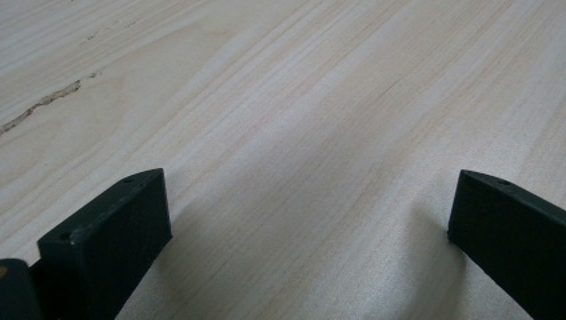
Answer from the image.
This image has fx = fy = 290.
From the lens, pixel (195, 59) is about 0.13 m away.
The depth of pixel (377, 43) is 0.14 m.
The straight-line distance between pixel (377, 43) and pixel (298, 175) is 0.08 m.
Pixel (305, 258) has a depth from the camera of 0.09 m.
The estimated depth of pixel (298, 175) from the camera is 0.11 m.
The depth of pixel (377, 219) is 0.10 m.
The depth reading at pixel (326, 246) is 0.10 m.
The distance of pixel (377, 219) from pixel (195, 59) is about 0.10 m.
